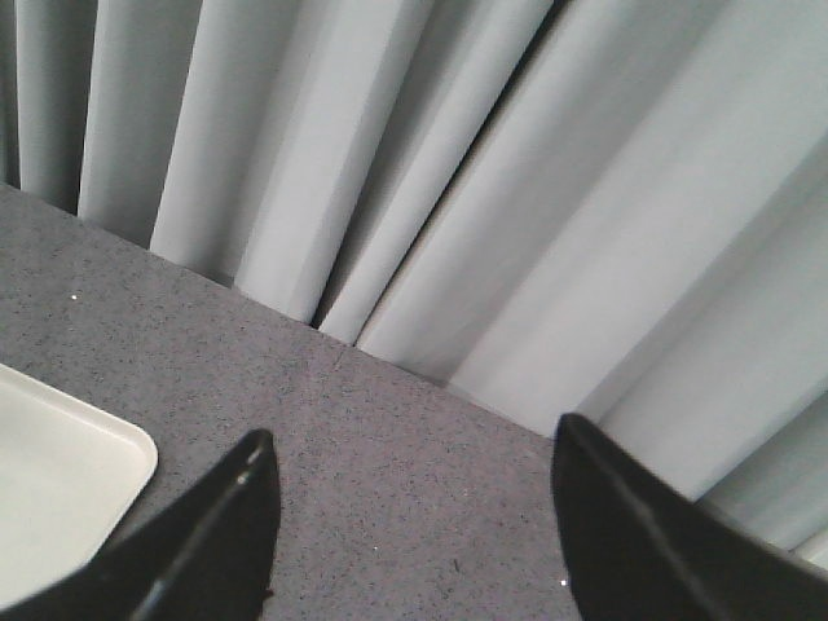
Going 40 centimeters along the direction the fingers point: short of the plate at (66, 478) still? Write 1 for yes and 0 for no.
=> 0
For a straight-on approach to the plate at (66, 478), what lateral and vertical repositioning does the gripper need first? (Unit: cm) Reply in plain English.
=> The offset is 25.2 centimeters left and 21.3 centimeters down.
